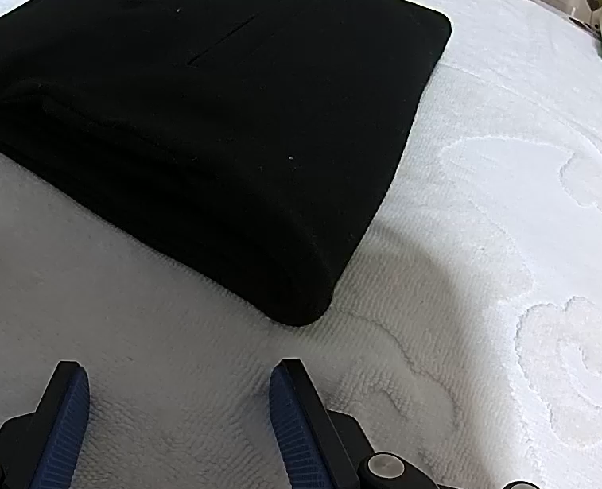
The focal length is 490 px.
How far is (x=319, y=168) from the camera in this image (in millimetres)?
141

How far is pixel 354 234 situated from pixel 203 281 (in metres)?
0.05

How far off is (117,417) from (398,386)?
0.08 metres

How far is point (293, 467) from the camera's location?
0.10m

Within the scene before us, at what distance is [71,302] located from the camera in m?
0.13

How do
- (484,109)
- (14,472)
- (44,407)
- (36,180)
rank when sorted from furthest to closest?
(484,109)
(36,180)
(44,407)
(14,472)

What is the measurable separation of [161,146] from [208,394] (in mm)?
67

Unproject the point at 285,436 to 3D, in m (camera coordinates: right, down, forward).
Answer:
(-0.002, 0.043, 0.105)

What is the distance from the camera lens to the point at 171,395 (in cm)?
12.0

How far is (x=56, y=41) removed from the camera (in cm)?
16.8

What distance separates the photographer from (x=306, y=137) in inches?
5.85

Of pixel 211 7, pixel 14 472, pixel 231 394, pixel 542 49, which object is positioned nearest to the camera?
pixel 14 472

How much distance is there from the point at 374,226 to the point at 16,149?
0.13 m

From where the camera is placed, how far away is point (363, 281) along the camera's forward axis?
0.15m

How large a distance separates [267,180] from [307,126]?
0.123 ft

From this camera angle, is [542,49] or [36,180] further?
[542,49]

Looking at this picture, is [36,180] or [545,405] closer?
[545,405]

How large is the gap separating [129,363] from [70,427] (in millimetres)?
34

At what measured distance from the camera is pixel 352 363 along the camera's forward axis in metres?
0.14

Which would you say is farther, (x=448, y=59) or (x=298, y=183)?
(x=448, y=59)

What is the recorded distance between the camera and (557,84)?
284mm

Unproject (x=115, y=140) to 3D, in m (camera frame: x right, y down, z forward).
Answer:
(-0.052, -0.030, 0.130)

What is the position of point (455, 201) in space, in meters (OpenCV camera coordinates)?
(0.061, -0.016, 0.187)
